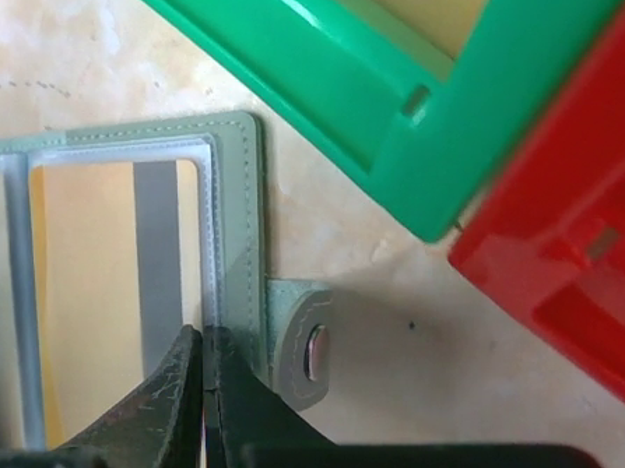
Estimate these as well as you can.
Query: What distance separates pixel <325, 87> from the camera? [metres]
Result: 0.100
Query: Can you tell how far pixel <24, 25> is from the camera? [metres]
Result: 0.172
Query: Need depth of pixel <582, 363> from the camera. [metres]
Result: 0.093
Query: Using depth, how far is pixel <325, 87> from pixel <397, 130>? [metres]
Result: 0.017
